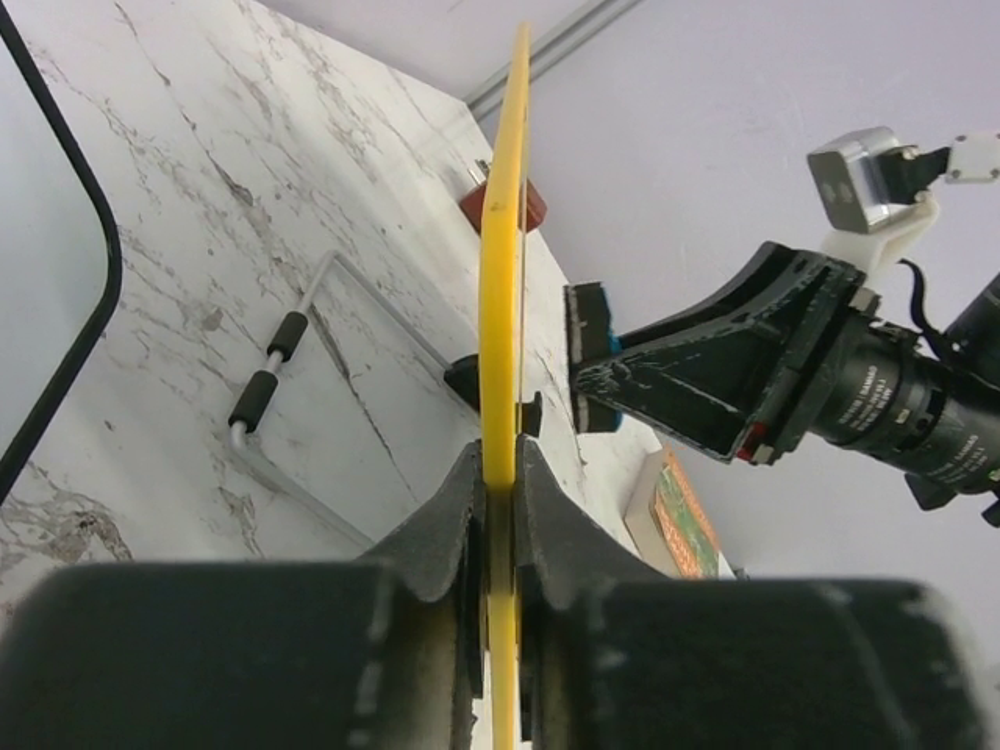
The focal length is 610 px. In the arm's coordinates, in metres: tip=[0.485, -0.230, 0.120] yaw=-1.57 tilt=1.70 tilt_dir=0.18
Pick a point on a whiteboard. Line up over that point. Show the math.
Whiteboard: at (57, 242)
Going straight down, the gripper lands at: (228, 607)
Offset right in the picture ≈ -0.106 m
Offset up in the picture ≈ 0.078 m
Picture right, in the arm's axes = (cos(yaw), sin(yaw)) = (cos(-1.57), sin(-1.57)) = (0.001, -1.000)
Picture up, in the arm's axes = (-sin(yaw), cos(yaw)) = (1.000, 0.001)
Move = offset right × picture right + offset up × picture up = -0.106 × (0.001, -1.000) + 0.078 × (1.000, 0.001) = (0.078, 0.106) m
Goal = tip + move = (0.485, -0.230) + (0.078, 0.106) = (0.563, -0.124) m
Length of the move = √(0.078² + 0.106²) = 0.132 m
Lined up already (within 0.02 m)? 0.132 ≥ 0.02, so no
